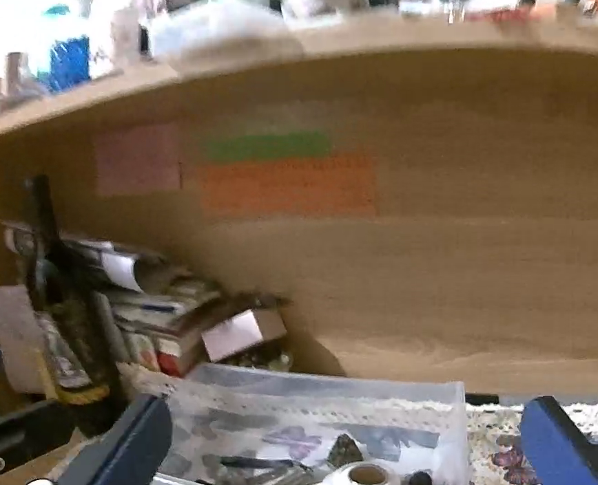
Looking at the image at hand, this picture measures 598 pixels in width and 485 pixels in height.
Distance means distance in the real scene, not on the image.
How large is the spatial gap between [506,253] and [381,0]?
0.991 feet

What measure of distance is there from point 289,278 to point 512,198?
26.5 cm

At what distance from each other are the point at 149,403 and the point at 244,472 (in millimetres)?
299

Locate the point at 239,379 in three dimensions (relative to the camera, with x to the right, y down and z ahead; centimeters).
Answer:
(-6.2, 13.6, 40.8)

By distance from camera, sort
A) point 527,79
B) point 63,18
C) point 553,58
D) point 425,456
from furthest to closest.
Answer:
point 63,18 > point 425,456 > point 527,79 > point 553,58

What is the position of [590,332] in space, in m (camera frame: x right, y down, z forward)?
(0.324, 0.095, 0.386)

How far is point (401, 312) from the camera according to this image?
45.9cm

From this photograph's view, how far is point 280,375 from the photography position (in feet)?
1.27

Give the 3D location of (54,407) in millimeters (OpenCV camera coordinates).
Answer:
(-91, 57, 128)

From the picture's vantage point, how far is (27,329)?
1.485 ft

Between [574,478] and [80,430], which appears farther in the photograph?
[80,430]

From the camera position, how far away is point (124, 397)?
447 millimetres

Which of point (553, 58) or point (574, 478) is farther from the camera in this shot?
point (553, 58)

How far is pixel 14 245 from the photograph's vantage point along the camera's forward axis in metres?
0.46

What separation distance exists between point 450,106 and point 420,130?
0.04m

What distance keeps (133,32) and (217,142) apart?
199 mm

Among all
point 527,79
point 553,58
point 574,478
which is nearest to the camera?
point 574,478

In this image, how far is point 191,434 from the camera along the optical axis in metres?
0.40

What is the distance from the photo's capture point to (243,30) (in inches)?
8.21

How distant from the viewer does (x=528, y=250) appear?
395mm

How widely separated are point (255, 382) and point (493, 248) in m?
0.28

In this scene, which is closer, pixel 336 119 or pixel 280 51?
pixel 280 51

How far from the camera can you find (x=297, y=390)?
39.8cm
